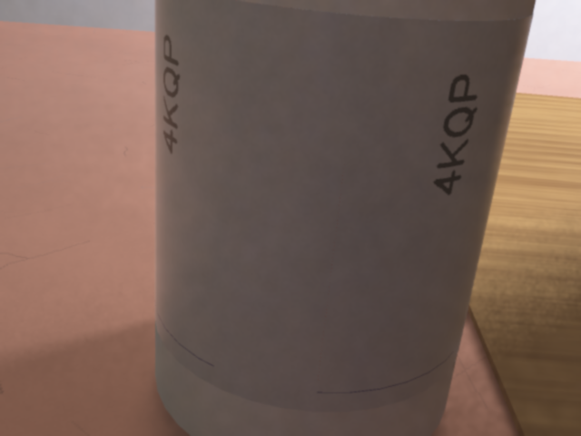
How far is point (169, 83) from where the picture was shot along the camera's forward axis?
10.9 cm

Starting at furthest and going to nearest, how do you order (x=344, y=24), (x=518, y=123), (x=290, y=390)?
(x=518, y=123) → (x=290, y=390) → (x=344, y=24)

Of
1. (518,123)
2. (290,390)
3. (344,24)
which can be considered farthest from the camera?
(518,123)

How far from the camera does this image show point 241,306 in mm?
112

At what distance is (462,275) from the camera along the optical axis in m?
0.119

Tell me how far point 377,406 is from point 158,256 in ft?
0.160

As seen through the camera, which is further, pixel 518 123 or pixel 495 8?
pixel 518 123

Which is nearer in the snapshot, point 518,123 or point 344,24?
point 344,24

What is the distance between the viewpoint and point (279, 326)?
0.363 feet

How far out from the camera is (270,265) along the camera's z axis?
107mm

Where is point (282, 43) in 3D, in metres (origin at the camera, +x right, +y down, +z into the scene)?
(-0.001, -0.024, 0.093)

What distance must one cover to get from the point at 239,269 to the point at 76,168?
0.536 ft

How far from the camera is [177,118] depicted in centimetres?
10.9

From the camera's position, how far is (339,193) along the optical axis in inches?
3.94

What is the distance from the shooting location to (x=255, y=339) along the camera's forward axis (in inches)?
4.44

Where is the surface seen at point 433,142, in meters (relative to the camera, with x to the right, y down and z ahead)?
(0.021, -0.011, 0.100)

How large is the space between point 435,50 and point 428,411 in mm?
71

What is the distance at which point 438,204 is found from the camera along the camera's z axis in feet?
0.347

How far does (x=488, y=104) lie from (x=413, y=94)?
0.016m

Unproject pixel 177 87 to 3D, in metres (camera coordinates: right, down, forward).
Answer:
(-0.018, -0.021, 0.107)

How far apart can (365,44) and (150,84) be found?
1.002 ft

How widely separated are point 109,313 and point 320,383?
7.2 centimetres
